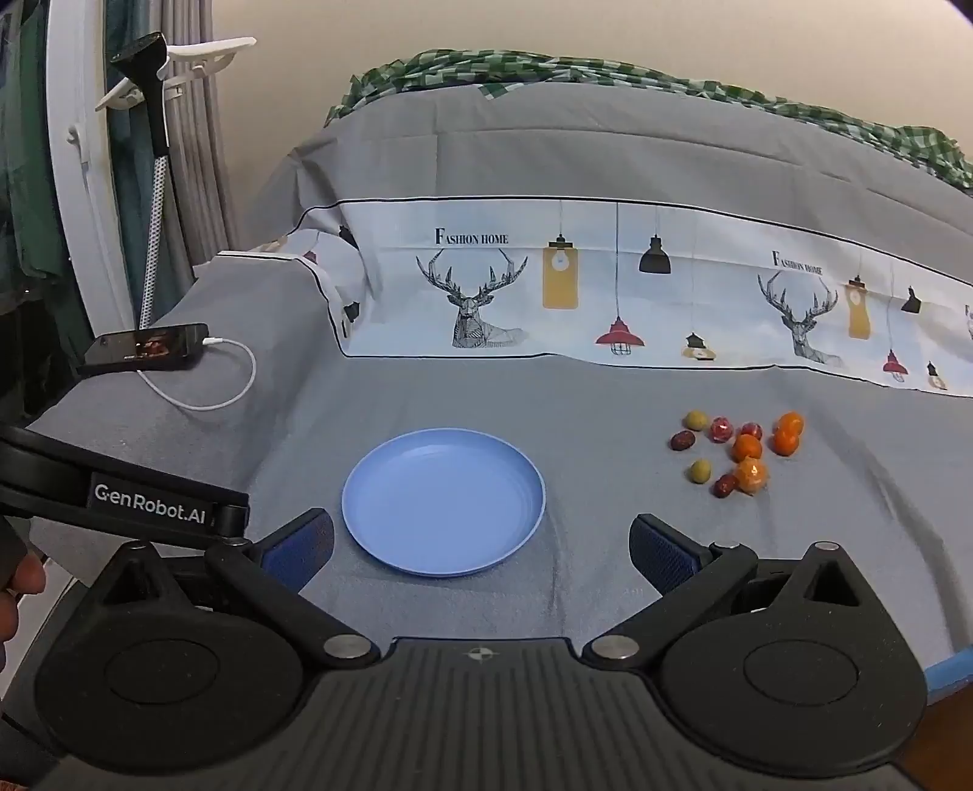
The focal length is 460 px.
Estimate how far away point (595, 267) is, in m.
0.740
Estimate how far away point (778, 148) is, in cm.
60.5
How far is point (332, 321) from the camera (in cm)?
67.4
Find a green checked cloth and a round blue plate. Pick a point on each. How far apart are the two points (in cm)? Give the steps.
Green checked cloth: at (548, 67), depth ≈ 67.6 cm
Round blue plate: at (443, 502), depth ≈ 45.5 cm
Gap across the image ≈ 75.6 cm
Depth gap = 67.6 - 45.5 = 22.1 cm
Straight-line distance = √(gap across the image² + depth gap²) = √(75.6² + 22.1²) = 78.8 cm
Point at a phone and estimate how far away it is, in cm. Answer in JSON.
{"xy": [146, 347], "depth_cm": 39.1}
